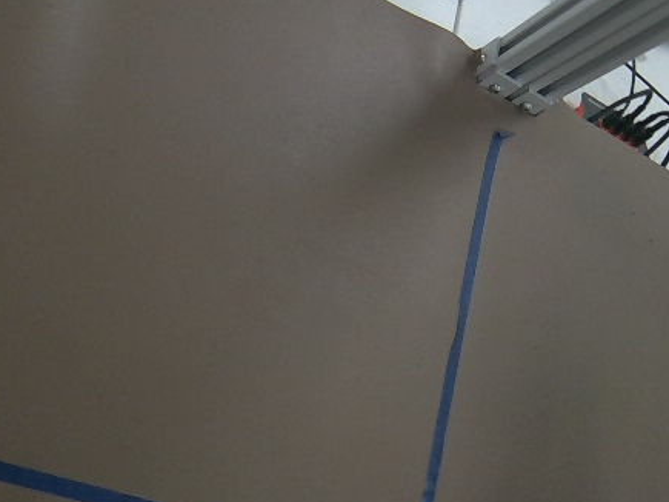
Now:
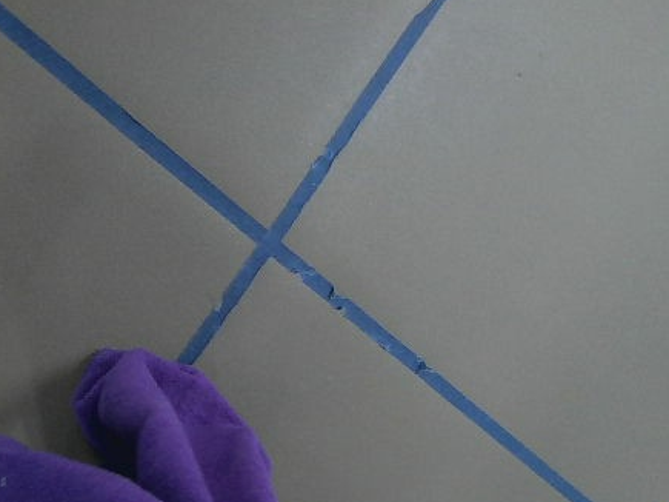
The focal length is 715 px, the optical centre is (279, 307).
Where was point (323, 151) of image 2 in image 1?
[424, 486]
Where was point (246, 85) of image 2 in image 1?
[356, 467]
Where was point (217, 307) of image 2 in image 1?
out of view
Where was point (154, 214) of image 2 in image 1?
out of view
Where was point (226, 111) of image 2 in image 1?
[349, 495]
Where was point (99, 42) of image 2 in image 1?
[248, 494]
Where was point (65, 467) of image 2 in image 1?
out of view
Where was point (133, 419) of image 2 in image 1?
out of view
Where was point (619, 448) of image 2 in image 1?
out of view
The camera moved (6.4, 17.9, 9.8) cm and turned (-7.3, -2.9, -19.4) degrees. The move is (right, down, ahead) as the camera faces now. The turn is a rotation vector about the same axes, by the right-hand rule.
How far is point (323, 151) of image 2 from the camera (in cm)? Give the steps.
Match in image 1: (424, 486)
Lens distortion: small
With the camera's turn undone = (424, 486) rotated by (7.3, 2.9, 19.4) degrees = (405, 437)
Disparity in y = 437 − 151 = 286 px
Pixels from centre = 437 − 307 = 130 px
Depth = (focal length × move down − pixels from centre × move ahead) ÷ disparity = (715 × 17.9 − 130 × 9.8) ÷ 286 = (12798.5 − 1274) ÷ 286 = 11524.5 ÷ 286 = 40.3 cm
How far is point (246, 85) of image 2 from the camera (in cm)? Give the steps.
Match in image 1: (356, 467)
Lens distortion: small
With the camera's turn undone = (356, 467) rotated by (7.3, 2.9, 19.4) degrees = (348, 398)
Disparity in y = 398 − 85 = 313 px
Pixels from centre = 398 − 307 = 91 px
Depth = (focal length × move down − pixels from centre × move ahead) ÷ disparity = (715 × 17.9 − 91 × 9.8) ÷ 313 = (12798.5 − 891.8) ÷ 313 = 11906.7 ÷ 313 = 38.0 cm
